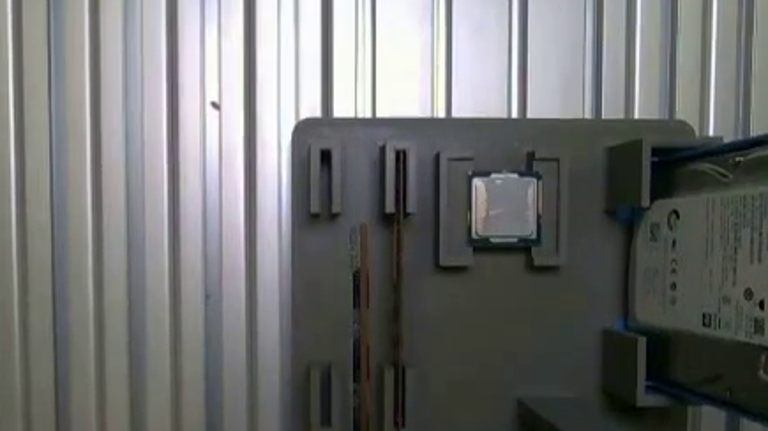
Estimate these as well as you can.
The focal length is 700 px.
Ignore everything else; how wide is the silver CPU chip (millimeters)?
Around 33 mm across.
